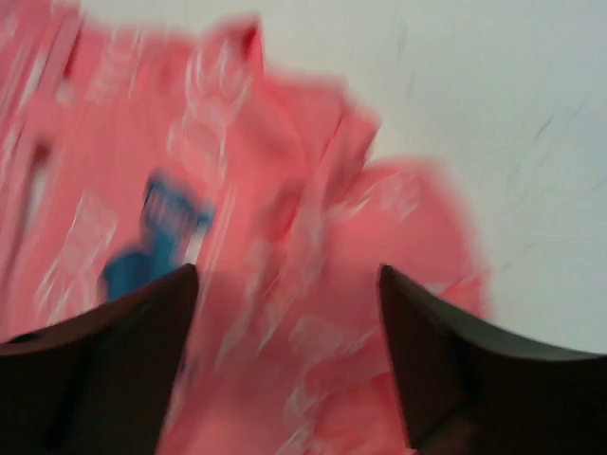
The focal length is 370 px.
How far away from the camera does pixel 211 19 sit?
274mm

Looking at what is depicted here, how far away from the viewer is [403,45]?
272 millimetres

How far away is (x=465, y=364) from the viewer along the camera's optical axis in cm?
7.1

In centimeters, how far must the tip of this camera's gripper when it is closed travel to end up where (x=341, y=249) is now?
2.4

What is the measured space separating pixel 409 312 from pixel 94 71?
18.9 centimetres

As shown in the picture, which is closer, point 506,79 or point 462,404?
point 462,404

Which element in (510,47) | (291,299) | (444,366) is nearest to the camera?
(444,366)

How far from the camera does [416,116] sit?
273 millimetres

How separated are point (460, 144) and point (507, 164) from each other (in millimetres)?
38

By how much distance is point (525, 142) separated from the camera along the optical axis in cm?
27.1

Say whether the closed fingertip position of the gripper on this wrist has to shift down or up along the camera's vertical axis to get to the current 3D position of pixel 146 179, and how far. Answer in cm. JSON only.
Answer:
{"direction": "up", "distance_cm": 4.0}

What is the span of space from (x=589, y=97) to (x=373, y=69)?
16.0 cm

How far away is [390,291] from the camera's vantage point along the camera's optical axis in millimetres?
132

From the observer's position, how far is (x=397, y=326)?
12.0 cm

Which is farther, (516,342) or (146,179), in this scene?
(146,179)

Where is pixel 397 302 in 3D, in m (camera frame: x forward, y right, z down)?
(0.121, 0.031, 0.023)

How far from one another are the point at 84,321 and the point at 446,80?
0.28 m

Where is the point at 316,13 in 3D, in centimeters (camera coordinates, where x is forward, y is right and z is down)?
(27.3, 0.9, -16.3)

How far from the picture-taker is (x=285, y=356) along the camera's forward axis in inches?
5.56

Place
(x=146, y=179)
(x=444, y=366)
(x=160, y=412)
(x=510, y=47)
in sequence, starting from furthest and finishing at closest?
(x=510, y=47), (x=146, y=179), (x=160, y=412), (x=444, y=366)

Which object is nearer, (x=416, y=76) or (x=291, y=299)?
(x=291, y=299)

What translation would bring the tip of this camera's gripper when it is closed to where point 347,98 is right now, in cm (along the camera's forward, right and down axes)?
(12.4, 3.9, -11.6)

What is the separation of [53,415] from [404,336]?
89 mm

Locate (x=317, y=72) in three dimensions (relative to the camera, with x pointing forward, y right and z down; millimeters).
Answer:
(273, 10, -119)

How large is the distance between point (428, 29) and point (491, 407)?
0.28m

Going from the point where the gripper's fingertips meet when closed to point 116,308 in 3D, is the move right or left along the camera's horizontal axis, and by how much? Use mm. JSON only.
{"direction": "left", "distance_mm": 43}

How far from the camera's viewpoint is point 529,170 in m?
0.27
